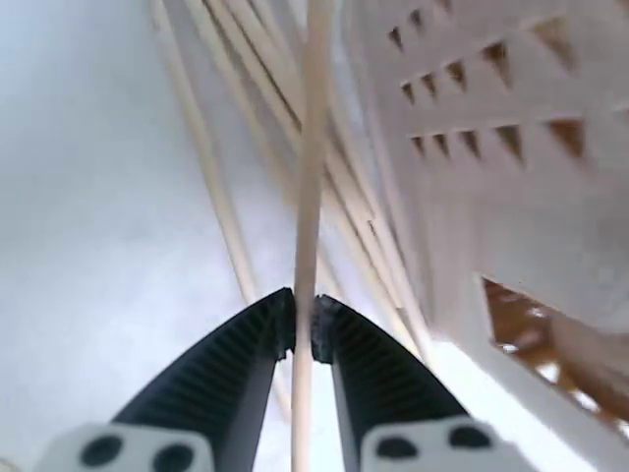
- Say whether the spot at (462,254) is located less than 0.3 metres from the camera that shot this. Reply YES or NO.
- YES
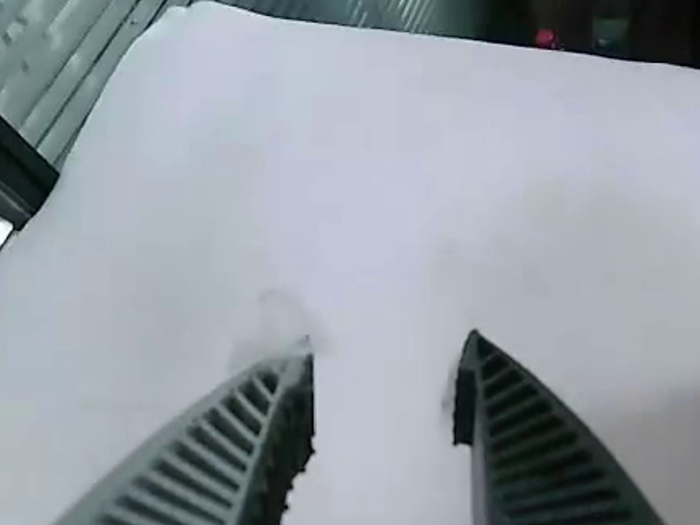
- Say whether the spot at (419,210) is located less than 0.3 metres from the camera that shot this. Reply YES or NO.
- NO
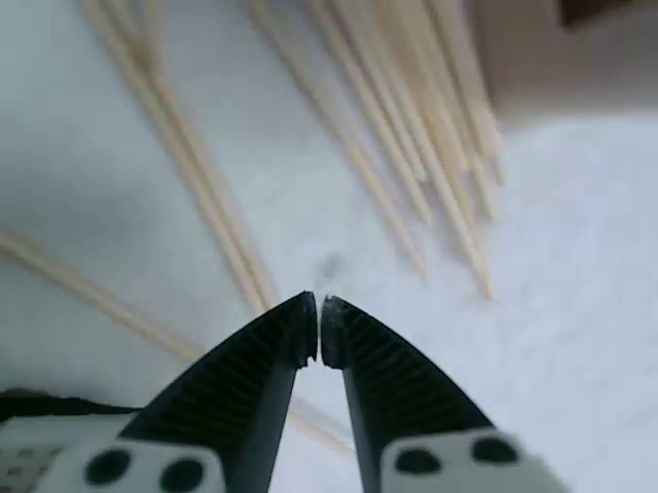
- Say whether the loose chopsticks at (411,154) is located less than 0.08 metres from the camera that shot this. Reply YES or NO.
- NO
